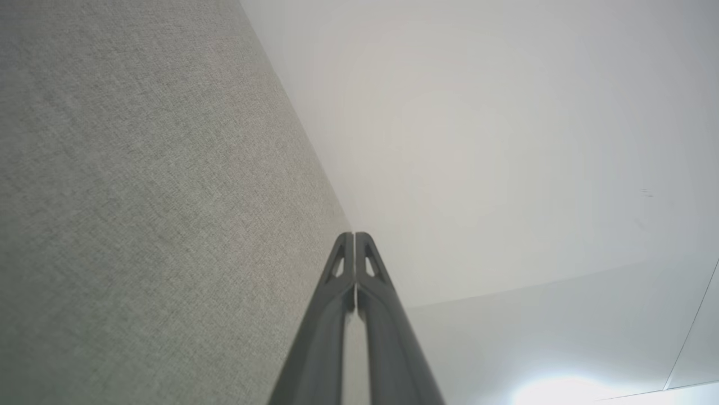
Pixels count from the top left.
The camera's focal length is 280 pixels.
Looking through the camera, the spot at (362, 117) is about fifty-six centimetres away.
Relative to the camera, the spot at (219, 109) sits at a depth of twenty-three centimetres.
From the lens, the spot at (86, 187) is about thirteen centimetres away.
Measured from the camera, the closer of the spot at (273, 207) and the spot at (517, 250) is the spot at (273, 207).
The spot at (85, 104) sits fourteen centimetres from the camera.
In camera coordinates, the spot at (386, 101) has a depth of fifty-four centimetres.
